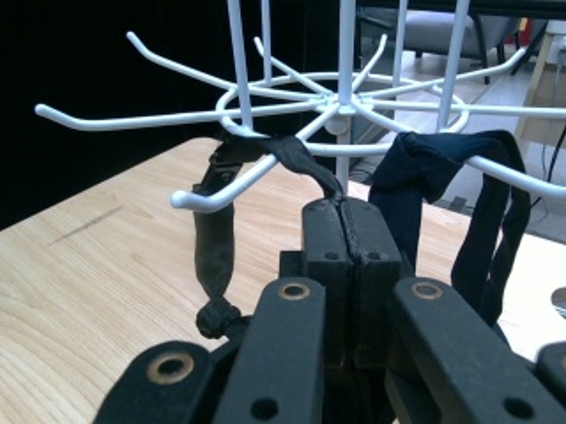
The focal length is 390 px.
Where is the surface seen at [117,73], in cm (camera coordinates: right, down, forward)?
(-44.0, -37.2, 105.3)

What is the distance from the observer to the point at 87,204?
0.482 meters

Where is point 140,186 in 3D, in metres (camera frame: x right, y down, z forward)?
(-0.183, -0.033, 0.510)

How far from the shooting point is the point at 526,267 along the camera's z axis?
35.1cm

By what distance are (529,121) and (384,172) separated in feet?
4.630

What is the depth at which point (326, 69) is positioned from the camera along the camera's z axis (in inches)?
53.97

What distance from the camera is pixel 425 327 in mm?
61

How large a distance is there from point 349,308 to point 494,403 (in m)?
0.040

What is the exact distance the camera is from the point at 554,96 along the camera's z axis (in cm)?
113.6

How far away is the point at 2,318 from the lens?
34.1 cm

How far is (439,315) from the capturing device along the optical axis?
0.064m

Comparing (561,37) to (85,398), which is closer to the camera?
(85,398)

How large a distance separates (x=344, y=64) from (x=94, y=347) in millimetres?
287

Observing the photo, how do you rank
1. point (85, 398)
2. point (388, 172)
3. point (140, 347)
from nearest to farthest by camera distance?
point (388, 172) < point (85, 398) < point (140, 347)

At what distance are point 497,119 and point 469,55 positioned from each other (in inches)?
29.98

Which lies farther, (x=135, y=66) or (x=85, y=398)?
(x=135, y=66)

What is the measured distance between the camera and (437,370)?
2.11 inches

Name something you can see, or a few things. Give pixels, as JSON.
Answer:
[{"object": "dark navy band", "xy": [483, 228]}, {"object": "dark brown fabric band", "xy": [221, 219]}]
